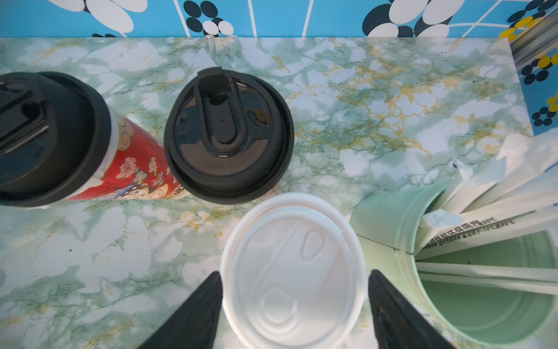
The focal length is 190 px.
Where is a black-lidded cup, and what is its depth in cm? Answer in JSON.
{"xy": [229, 131], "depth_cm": 12.1}
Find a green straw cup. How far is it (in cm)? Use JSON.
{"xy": [495, 316], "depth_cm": 14.9}
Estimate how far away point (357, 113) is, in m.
0.326
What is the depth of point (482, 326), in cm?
14.4
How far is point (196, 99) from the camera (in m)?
0.126
